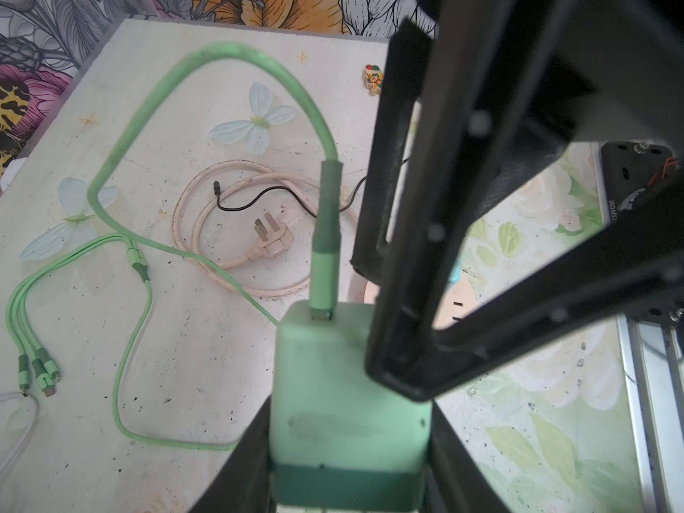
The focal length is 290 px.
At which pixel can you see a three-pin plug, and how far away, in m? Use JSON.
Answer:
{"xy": [272, 240], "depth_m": 0.288}

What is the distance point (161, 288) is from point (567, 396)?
400 millimetres

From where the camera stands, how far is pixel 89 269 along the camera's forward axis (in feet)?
1.053

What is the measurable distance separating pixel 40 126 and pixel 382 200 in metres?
0.579

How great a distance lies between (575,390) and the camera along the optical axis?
0.254m

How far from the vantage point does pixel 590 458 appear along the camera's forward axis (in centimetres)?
23.7

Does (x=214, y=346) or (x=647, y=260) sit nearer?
(x=647, y=260)

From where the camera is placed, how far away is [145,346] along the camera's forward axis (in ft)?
0.949

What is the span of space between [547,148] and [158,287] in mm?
345

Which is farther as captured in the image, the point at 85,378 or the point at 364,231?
the point at 85,378

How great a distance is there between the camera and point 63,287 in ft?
1.036

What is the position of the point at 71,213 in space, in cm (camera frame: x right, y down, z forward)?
(-32.2, -4.9, 34.7)

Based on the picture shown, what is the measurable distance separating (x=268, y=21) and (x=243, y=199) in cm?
36.7

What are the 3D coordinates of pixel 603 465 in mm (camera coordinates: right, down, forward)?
(213, 158, 235)

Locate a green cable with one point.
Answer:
(214, 58)

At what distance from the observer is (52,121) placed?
423 millimetres

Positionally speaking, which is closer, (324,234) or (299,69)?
(324,234)

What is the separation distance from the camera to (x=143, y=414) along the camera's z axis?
0.882ft

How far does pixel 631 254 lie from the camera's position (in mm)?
44
